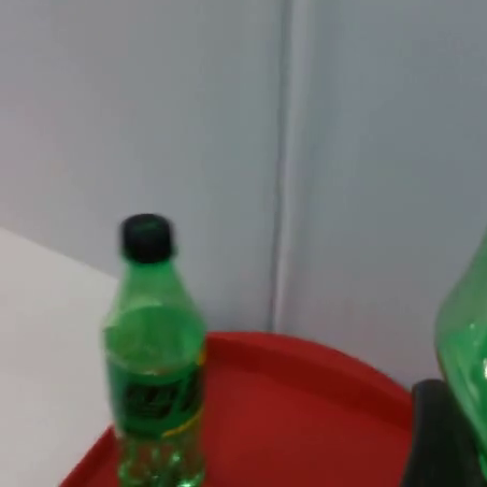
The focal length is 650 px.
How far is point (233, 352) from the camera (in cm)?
60.8
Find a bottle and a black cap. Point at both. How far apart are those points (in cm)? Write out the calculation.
Bottle: pixel (155, 330), depth ≈ 38.9 cm
Black cap: pixel (145, 233), depth ≈ 35.9 cm
Difference across the image ≈ 5.7 cm
Depth difference = 38.9 - 35.9 = 3.0 cm
Total distance = √(difference across the image² + depth difference²) = √(5.7² + 3.0²) = 6.4 cm
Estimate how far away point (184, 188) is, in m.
0.593
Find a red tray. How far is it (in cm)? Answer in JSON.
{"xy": [301, 416], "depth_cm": 57.2}
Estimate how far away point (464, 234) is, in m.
0.490
